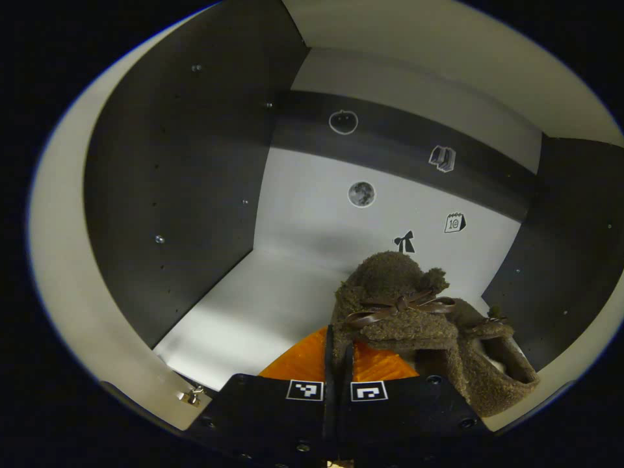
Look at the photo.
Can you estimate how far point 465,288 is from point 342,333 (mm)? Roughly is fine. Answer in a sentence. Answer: The segment joining point 342,333 and point 465,288 has a length of 343 mm.
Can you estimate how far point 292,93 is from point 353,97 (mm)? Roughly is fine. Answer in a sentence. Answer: The segment joining point 353,97 and point 292,93 has a length of 91 mm.
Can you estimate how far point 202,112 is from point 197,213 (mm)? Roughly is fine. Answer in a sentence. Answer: The segment joining point 197,213 and point 202,112 has a length of 108 mm.
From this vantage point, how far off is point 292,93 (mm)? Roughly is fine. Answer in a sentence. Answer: From where the picture was taken, point 292,93 is about 240 mm away.
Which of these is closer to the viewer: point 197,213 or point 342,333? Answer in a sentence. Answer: Of point 342,333 and point 197,213, the one nearer the lens is point 342,333.
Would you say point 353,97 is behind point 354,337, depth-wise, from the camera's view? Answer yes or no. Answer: Yes.
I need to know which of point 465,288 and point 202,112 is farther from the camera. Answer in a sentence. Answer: Ranking point 465,288 and point 202,112 by depth, the farther comes out as point 465,288.
